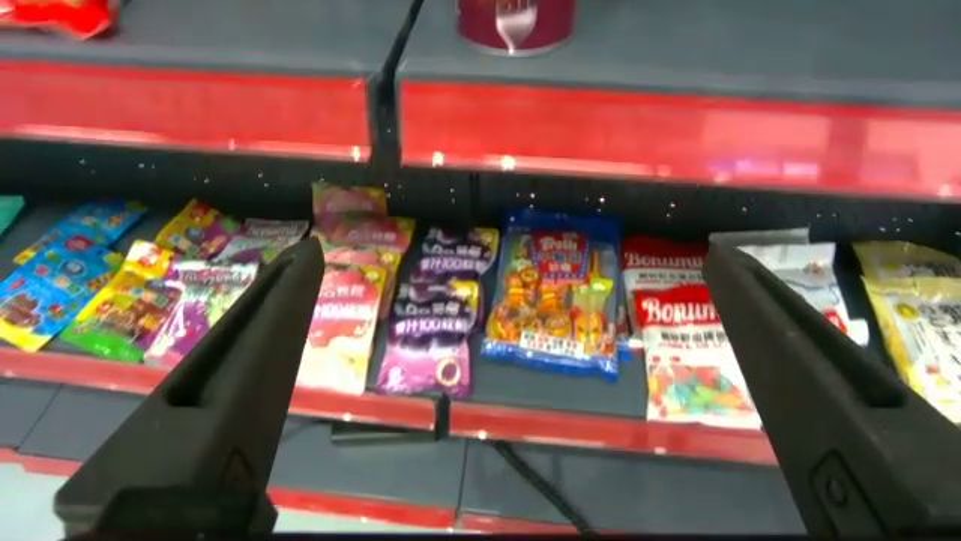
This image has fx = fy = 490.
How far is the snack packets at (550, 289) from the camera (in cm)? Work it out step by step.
Actual size ≈ 16.0 cm
Edges: (496, 280), (623, 301)
Size in the image = √((623 − 496)² + (301 − 280)²) = 129 px
Distance = focal length × actual size ÷ size in the image = 490 × 16.0 ÷ 129 = 60.8 cm
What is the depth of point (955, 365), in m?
0.571
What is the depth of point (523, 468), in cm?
86.8
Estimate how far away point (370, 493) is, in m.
0.844
